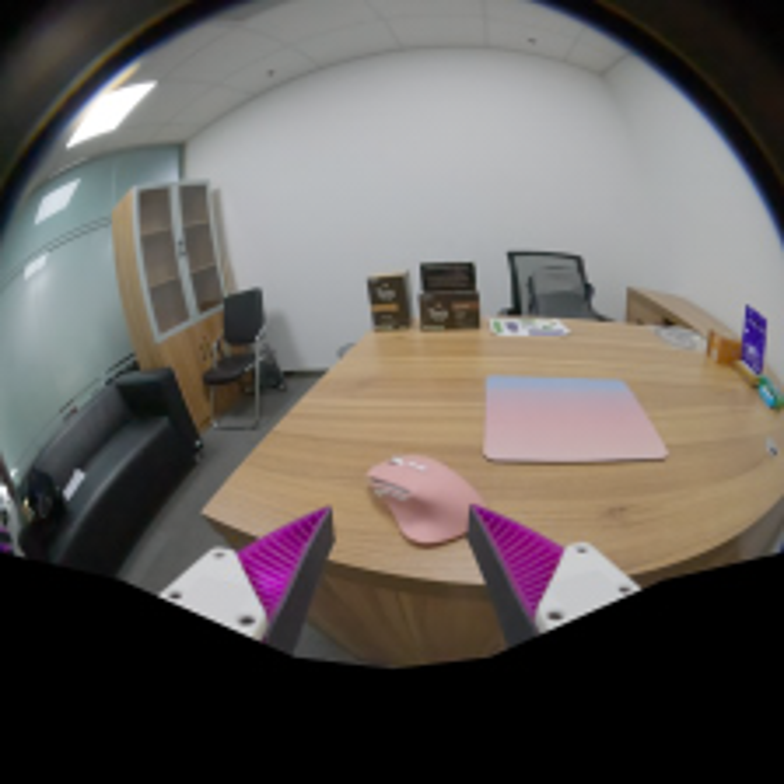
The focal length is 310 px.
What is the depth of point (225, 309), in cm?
198.0
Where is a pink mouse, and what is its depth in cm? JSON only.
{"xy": [428, 502], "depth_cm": 25.3}
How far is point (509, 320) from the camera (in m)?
0.779
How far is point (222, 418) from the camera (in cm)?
198.4
